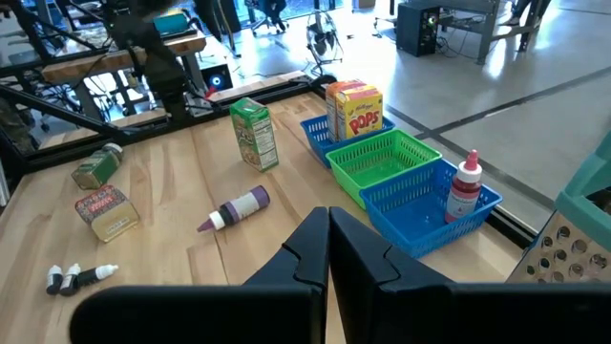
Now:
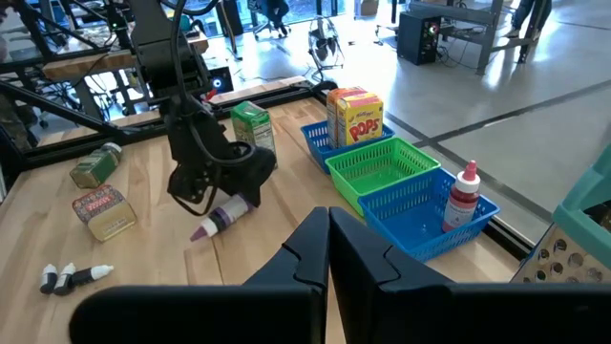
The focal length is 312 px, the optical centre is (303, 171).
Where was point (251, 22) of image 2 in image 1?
[249, 18]
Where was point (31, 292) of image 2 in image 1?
[37, 294]
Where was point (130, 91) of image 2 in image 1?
[130, 91]
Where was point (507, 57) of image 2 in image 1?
[508, 46]
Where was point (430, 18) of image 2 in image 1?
[428, 9]
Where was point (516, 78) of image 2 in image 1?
[518, 67]
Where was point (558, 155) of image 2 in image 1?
[561, 143]
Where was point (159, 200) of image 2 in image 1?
[162, 198]
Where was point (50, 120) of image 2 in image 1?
[51, 123]
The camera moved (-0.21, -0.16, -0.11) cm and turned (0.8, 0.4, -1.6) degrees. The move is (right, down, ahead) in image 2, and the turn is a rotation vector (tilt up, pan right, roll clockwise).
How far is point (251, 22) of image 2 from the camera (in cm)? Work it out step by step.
Same point in image 1: (249, 18)
Lens distortion: small
Corrected for the turn = (249, 18) rotated by (-0.8, -0.4, 1.6) degrees = (251, 22)
Parallax in x = 251 - 251 = 0 px, too small to triangulate
Depth by eye ≈ 472.8 cm
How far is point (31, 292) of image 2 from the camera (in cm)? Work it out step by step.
Same point in image 1: (37, 294)
Lens distortion: small
Corrected for the turn = (37, 294) rotated by (-0.8, -0.4, 1.6) degrees = (28, 292)
Parallax in x = 28 - 31 = -3 px, too small to triangulate
Depth by eye ≈ 42.2 cm
